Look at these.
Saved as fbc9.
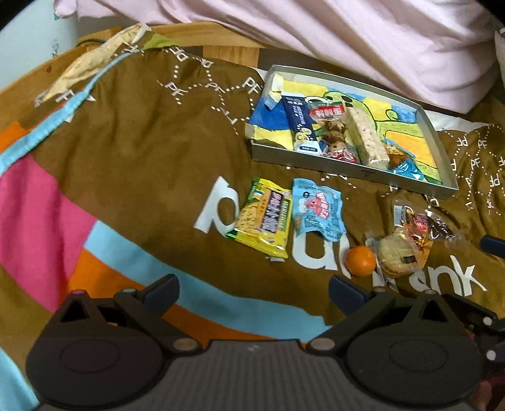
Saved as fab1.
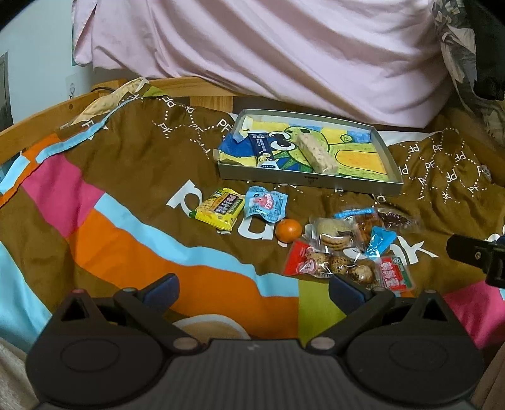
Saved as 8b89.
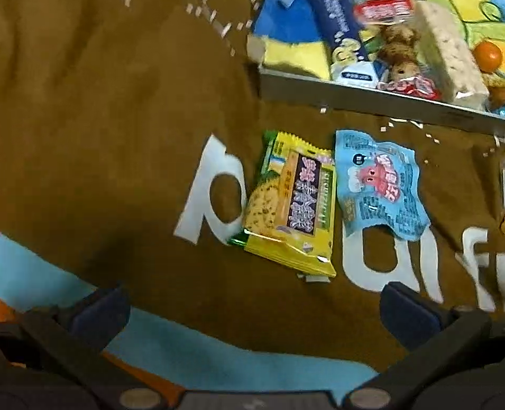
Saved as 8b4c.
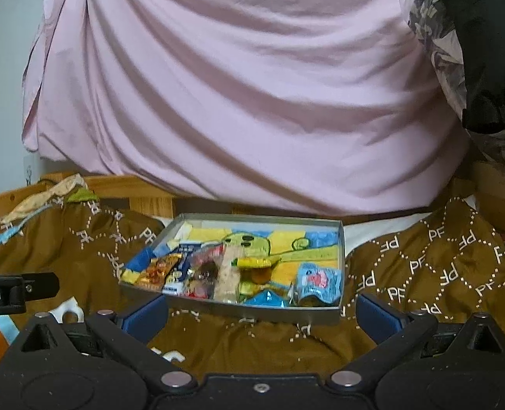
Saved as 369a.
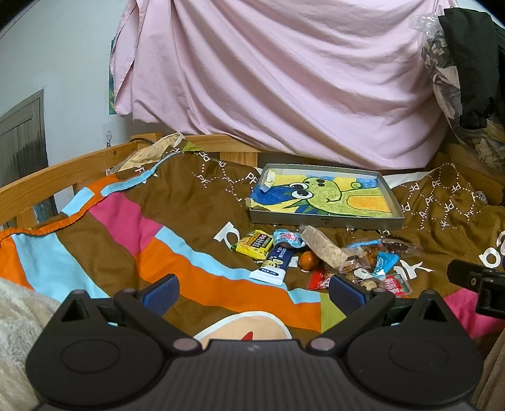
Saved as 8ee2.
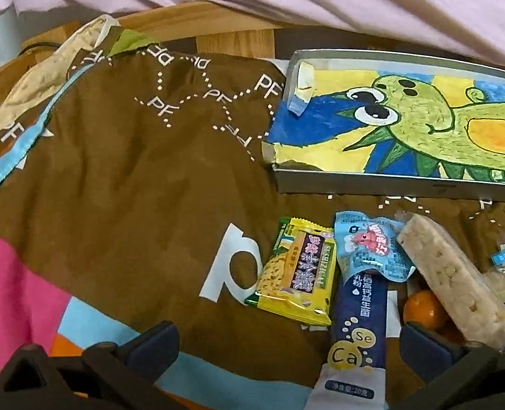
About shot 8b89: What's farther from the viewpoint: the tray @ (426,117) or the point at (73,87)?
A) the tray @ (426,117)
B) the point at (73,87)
A) the tray @ (426,117)

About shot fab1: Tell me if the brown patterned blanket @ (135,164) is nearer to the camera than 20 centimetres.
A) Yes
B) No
B) No

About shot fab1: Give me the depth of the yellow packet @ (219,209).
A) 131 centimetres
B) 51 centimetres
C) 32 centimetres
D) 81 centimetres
C) 32 centimetres

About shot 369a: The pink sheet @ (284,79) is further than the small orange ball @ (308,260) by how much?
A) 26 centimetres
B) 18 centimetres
A) 26 centimetres

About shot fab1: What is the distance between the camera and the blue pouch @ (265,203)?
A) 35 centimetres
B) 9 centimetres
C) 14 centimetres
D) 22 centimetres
A) 35 centimetres

